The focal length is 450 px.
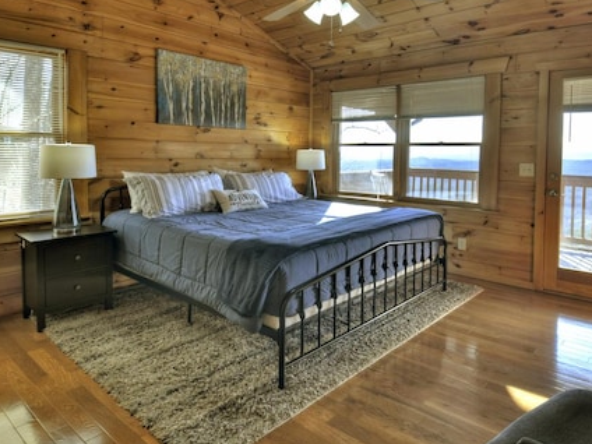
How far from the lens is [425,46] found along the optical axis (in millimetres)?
4620

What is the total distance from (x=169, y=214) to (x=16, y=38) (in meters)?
1.71

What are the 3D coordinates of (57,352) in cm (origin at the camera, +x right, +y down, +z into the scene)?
(-149, 82, 301)

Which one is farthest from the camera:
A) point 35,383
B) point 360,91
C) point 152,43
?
point 360,91

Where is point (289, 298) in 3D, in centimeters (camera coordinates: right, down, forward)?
(-3, 40, 241)

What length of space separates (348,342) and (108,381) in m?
1.43

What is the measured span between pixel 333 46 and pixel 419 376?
12.8 feet

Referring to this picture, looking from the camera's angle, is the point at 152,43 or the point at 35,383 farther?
the point at 152,43

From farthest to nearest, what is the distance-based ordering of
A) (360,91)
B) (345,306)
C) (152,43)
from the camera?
1. (360,91)
2. (152,43)
3. (345,306)

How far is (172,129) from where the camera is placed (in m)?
4.57

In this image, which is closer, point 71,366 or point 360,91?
point 71,366

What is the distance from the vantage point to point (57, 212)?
144 inches

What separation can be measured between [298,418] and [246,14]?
167 inches

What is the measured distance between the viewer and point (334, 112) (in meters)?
5.70

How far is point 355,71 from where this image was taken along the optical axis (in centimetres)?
538

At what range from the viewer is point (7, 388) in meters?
2.57

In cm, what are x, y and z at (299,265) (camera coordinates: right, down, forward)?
(3, 24, 251)

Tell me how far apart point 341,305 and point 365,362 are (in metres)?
0.62

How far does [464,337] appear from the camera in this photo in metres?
3.09

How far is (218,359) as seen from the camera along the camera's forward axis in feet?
9.25

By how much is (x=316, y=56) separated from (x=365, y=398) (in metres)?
4.28

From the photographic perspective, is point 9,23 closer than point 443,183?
Yes

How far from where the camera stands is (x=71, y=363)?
284cm
